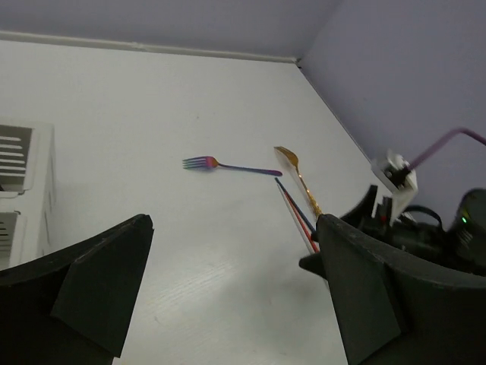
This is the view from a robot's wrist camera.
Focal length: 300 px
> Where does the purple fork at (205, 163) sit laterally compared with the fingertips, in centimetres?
6.2 cm to the left
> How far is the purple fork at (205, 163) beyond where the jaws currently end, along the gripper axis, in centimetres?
27.7 cm
